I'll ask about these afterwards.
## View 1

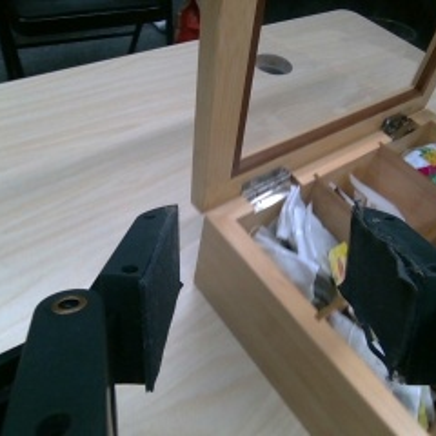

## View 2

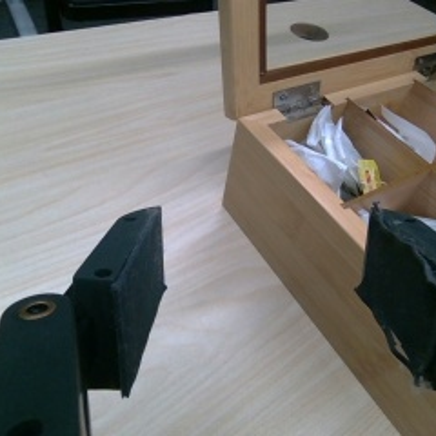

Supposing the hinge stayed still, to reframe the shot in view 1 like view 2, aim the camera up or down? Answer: Down.
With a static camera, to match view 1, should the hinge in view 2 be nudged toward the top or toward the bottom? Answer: Toward the bottom.
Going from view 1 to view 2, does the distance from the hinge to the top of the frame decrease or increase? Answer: Decrease.
